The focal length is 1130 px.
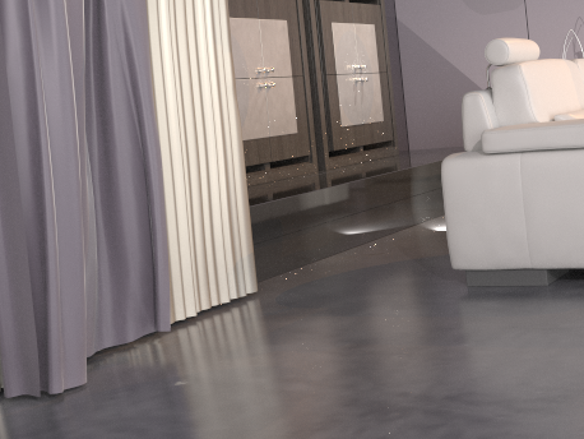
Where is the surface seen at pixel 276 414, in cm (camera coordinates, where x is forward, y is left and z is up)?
(258, 4, -43)

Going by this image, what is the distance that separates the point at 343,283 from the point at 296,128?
196 centimetres

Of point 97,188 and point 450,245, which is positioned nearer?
point 97,188

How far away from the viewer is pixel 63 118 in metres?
2.96

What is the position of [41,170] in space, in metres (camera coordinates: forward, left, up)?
(2.90, 0.64, 0.13)

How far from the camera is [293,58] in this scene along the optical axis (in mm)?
6093

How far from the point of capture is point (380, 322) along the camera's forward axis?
3.49 metres

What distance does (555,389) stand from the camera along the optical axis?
8.36 feet

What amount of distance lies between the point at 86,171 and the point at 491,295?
1411mm

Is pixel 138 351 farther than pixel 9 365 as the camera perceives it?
Yes

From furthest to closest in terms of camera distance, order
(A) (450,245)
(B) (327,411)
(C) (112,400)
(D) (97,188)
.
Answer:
(A) (450,245), (D) (97,188), (C) (112,400), (B) (327,411)

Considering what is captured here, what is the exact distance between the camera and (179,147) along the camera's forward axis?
3.75 metres

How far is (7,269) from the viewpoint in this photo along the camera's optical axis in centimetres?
289

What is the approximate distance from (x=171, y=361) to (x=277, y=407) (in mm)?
664

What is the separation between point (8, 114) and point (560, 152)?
72.3 inches

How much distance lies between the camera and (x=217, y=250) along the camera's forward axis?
13.0ft

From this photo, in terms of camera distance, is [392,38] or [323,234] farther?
[392,38]

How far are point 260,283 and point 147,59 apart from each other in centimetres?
136

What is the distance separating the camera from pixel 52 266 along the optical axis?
291cm

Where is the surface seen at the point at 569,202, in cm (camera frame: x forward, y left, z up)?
(370, -90, 6)

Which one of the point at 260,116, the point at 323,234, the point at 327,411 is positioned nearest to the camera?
the point at 327,411

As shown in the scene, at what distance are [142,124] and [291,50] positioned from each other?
2.85 m

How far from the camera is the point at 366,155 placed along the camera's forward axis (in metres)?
6.90
